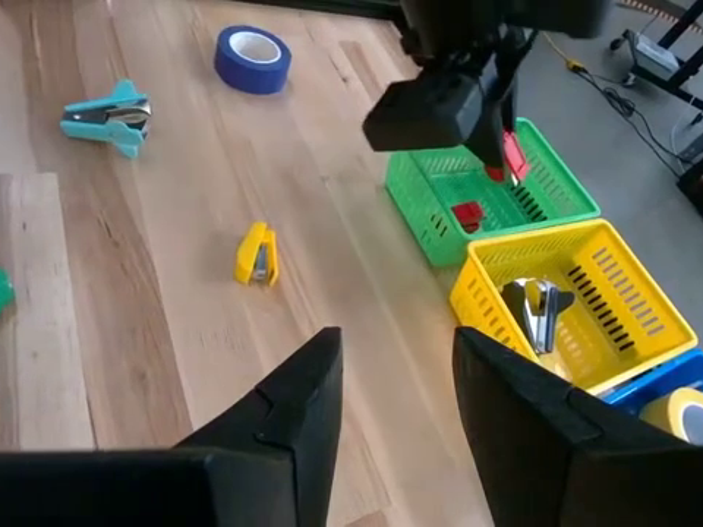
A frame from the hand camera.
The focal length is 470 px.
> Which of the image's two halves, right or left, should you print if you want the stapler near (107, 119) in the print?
left
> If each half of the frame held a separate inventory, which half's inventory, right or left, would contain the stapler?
left
